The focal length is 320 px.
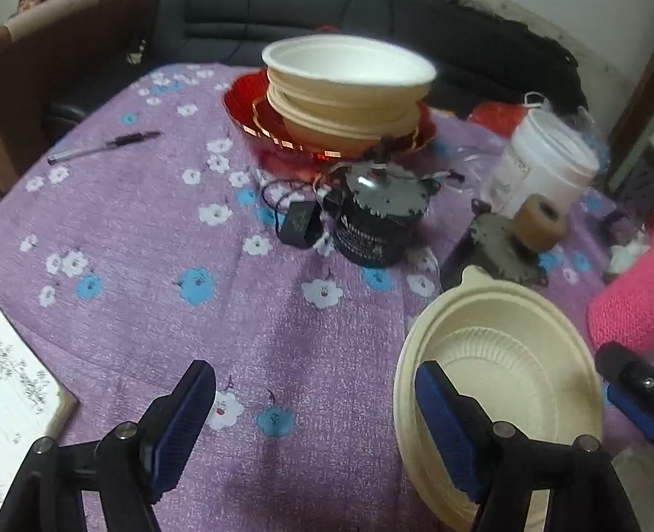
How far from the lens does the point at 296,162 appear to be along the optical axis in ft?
0.806

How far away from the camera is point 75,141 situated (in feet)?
0.878

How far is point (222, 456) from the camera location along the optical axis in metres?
0.143

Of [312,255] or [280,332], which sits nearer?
[280,332]

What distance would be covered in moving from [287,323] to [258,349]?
0.080ft

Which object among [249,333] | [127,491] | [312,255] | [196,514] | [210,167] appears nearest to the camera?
[127,491]

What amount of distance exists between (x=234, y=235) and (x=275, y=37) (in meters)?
1.098

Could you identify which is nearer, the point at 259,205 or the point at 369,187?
the point at 369,187

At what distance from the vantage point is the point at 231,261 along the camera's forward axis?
216 mm

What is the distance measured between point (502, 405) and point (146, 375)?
224 mm

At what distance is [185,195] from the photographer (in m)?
0.246

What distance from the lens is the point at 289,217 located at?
0.229 metres

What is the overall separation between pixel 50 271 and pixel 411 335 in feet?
0.855

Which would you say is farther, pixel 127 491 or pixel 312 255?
pixel 312 255

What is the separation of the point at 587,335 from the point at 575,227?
0.498 feet

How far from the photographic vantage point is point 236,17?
2.988ft

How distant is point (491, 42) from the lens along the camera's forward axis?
0.862m

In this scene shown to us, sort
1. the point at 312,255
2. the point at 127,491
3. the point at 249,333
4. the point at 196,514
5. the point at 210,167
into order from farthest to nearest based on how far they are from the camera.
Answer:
the point at 210,167 → the point at 312,255 → the point at 249,333 → the point at 196,514 → the point at 127,491

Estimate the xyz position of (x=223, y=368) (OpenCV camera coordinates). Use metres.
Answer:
(-0.059, 0.058, 0.171)

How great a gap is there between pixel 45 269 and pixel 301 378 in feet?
0.714

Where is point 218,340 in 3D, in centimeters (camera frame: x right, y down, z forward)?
(-6.4, 4.4, 18.1)

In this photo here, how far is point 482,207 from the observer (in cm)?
20.3

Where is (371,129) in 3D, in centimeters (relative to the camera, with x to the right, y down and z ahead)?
(3.6, -10.8, 23.9)
